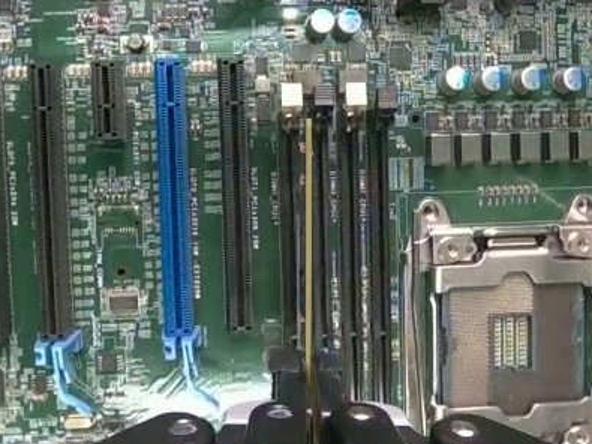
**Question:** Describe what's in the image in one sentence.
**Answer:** A gripper's dark fingertips at the bottom edge hold a thin upright piece over the memory slots of a green motherboard, with expansion slots on the left and a silver-framed CPU socket on the right.

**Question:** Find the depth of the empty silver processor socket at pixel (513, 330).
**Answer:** 0.214 m

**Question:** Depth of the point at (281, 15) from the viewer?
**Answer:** 0.196 m

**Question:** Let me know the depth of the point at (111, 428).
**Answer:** 0.204 m

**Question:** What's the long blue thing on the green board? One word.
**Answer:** Slot

